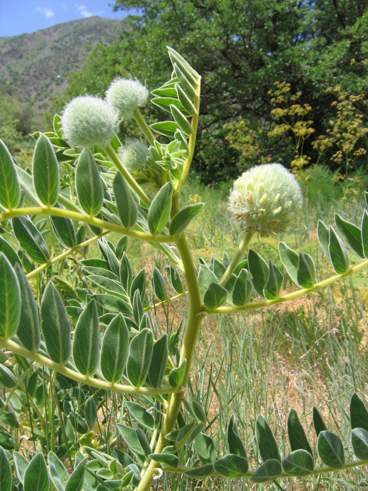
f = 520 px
The estimated width of the white fuzzy flower head at (266,200) is 45 millimetres.
A ruler laid along the green leaflet at (28,314) would read about 43 millimetres.
The hairy plant stem at (64,255) is approximately 4 millimetres in width.
Of the hairy plant stem at (64,255) and the unopened bud cluster at (100,113), the one farther from the camera is the hairy plant stem.
Between the white fuzzy flower head at (266,200) and the green leaflet at (28,314), the one lying at greater depth is the white fuzzy flower head.
